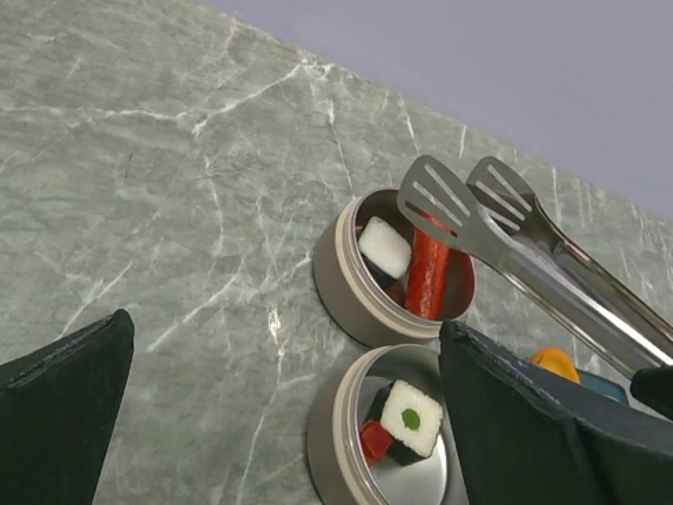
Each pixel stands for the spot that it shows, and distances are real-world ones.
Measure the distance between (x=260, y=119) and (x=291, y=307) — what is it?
172mm

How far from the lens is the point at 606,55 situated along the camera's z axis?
22.59 inches

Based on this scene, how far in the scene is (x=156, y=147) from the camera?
1.235 feet

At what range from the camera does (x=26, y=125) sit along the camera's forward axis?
0.330 metres

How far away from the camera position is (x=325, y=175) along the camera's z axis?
0.457m

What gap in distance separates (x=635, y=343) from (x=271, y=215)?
0.810ft

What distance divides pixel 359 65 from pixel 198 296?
0.332 metres

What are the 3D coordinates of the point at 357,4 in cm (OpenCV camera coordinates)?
(1.9, -23.1, 50.8)

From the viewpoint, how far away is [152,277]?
1.069ft

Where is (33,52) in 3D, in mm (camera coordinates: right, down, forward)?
(-209, -138, 361)

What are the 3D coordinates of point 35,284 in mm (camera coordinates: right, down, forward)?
(-166, 17, 286)

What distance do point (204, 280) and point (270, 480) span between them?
0.425 ft

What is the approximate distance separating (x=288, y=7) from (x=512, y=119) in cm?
29.2

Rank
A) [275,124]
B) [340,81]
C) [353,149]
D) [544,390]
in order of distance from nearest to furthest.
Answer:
[544,390] < [275,124] < [353,149] < [340,81]

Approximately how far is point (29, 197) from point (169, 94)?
145mm

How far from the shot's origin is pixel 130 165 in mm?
357

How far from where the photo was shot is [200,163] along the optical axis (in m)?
0.391

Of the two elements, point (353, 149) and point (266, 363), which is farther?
point (353, 149)

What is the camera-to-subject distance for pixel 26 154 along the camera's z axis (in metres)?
0.321

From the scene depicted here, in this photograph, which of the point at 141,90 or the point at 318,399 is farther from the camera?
the point at 141,90

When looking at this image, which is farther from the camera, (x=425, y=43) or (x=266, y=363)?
(x=425, y=43)

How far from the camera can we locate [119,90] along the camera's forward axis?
0.385 meters

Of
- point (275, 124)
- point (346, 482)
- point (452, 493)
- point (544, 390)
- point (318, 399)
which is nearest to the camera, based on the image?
point (544, 390)
